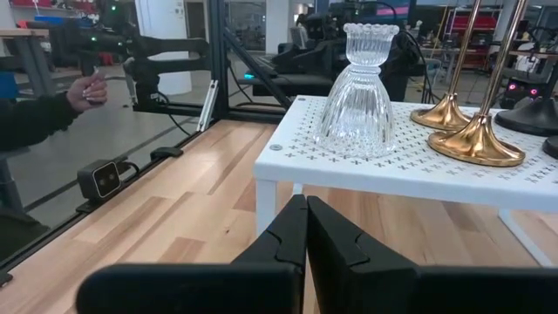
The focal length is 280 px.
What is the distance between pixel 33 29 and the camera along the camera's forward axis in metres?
2.52

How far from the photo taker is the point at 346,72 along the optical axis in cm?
22.1

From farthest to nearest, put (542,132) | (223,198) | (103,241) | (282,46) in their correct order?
(282,46) > (223,198) > (103,241) > (542,132)

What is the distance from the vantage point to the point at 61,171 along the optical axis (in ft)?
6.65

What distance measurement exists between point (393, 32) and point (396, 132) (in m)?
0.09

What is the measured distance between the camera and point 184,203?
40.8cm

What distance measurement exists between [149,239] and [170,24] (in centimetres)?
354.7

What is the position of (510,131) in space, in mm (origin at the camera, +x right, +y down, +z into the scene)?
(227, -28, 276)

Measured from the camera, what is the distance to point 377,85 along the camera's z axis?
21.5 centimetres

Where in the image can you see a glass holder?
(362,96)

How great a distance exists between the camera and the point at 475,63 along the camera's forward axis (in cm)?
436.5

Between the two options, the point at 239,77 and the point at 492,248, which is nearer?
the point at 492,248

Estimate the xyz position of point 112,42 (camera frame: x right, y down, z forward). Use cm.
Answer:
(-42.6, -30.0, 71.9)

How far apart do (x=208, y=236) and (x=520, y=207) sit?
0.30 m

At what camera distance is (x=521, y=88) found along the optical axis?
3.39m

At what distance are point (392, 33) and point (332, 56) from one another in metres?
0.36

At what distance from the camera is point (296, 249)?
6.4 centimetres

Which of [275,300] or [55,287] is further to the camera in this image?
[55,287]
